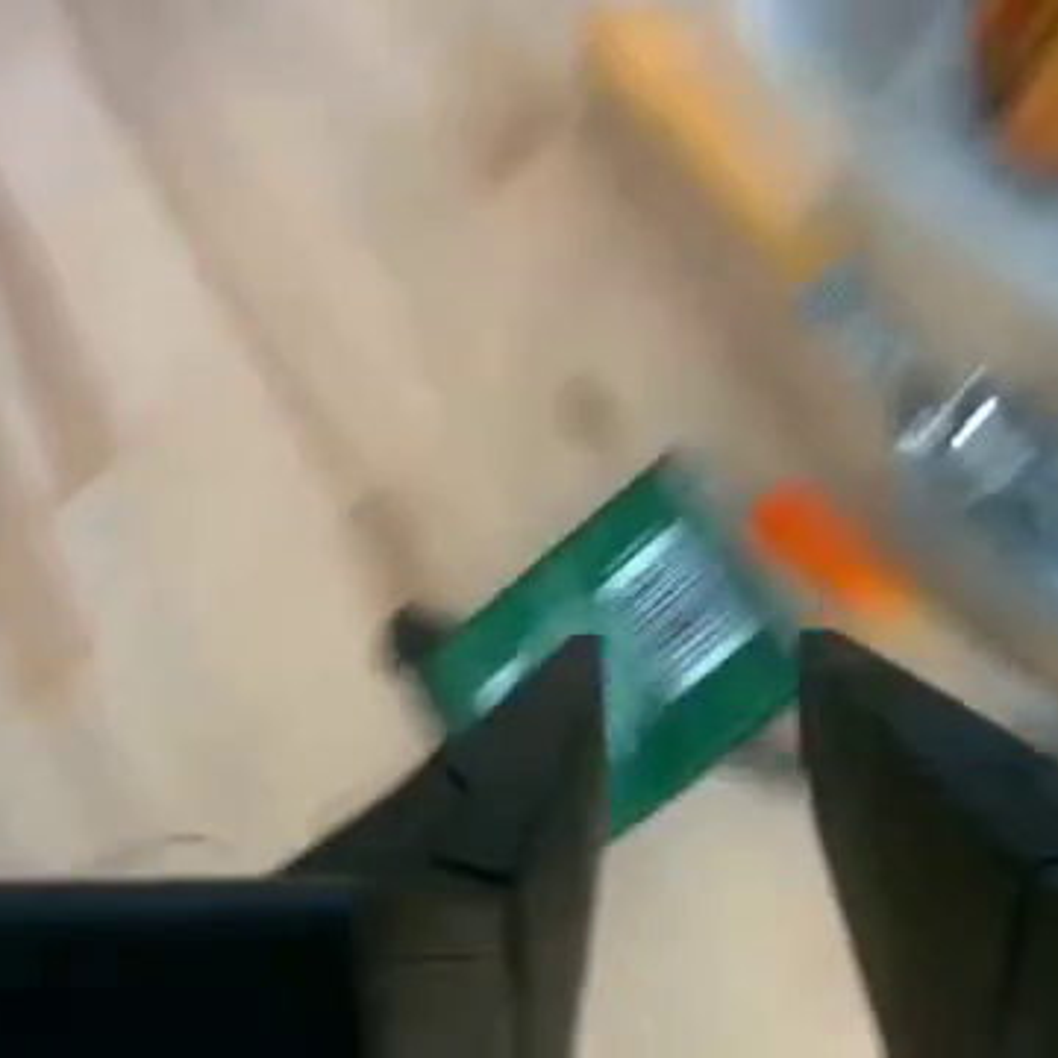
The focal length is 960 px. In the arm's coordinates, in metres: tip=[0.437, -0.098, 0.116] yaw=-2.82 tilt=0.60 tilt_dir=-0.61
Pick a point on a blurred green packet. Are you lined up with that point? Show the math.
Blurred green packet: pixel (621, 601)
Where the gripper would land if it went straight down: (874, 658)
Offset right in the image: about -0.048 m
Offset up in the image: about 0.012 m
Image right, in the arm's axes = (cos(yaw), sin(yaw)) = (cos(-2.82), sin(-2.82)) = (-0.949, -0.316)
Image up, in the arm's axes = (-sin(yaw), cos(yaw)) = (0.316, -0.949)
Move = offset right * image right + offset up * image up = -0.048 * (-0.949, -0.316) + 0.012 * (0.316, -0.949) = (0.049, 0.004) m
Goal = tip + move = (0.437, -0.098) + (0.049, 0.004) = (0.486, -0.094) m
Length of the move = sqrt(0.049^2 + 0.004^2) = 0.049 m
Lined up (within 0.02 m)? 0.049 >= 0.02, so no
